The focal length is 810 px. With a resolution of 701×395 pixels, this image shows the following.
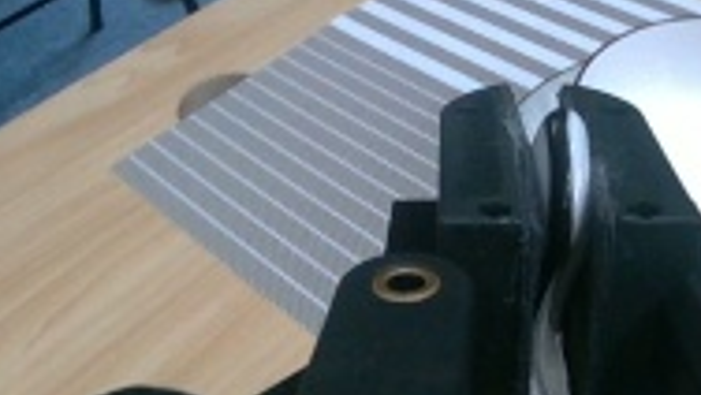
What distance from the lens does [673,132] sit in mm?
325

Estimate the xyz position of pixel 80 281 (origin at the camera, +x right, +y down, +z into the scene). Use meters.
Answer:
(-0.116, 0.036, 0.376)

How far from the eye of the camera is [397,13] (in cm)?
48.0

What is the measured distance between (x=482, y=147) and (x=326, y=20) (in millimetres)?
408

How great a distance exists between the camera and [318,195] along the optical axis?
38.7 centimetres

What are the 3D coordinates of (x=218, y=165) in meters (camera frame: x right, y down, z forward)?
(-0.064, -0.016, 0.413)

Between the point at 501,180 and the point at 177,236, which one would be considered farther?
the point at 177,236

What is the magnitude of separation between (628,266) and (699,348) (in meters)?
0.011

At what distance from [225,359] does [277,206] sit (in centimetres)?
8.0

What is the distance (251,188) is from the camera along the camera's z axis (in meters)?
0.398

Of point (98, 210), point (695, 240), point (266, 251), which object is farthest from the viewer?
point (98, 210)

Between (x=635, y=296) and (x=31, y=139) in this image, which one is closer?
(x=635, y=296)

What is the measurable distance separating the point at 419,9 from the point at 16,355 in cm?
27.9

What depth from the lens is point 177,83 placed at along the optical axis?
1.528 ft

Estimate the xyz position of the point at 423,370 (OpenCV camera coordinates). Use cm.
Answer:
(0.6, 1.3, 6.3)

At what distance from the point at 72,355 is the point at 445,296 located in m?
0.306

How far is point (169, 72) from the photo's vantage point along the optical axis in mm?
474

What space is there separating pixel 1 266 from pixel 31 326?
42mm

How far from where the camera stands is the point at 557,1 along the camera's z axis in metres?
0.465

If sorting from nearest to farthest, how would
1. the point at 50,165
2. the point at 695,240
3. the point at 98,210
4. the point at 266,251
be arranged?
the point at 695,240 < the point at 266,251 < the point at 98,210 < the point at 50,165

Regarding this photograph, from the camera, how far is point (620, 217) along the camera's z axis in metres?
0.074

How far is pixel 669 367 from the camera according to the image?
7.7 centimetres

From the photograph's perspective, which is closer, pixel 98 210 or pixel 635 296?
pixel 635 296
